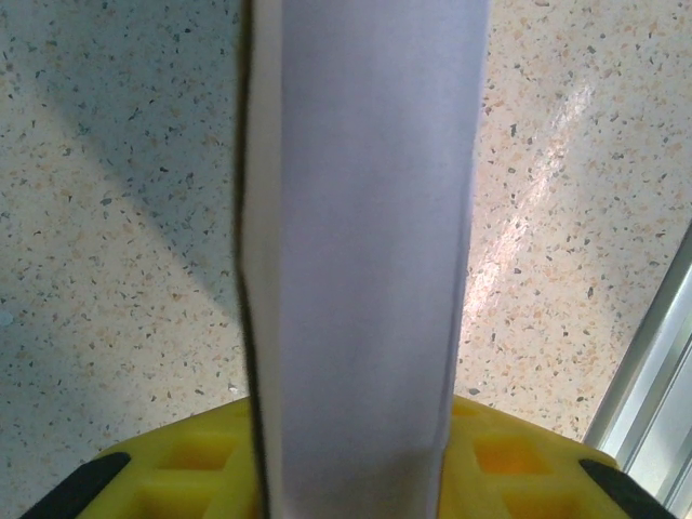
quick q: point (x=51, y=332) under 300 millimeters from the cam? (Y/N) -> Y
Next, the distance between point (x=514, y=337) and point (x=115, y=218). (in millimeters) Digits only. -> 193
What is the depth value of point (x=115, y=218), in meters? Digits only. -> 0.187
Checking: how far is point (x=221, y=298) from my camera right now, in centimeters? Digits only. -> 19.4
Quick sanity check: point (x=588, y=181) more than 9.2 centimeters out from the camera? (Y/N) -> Y
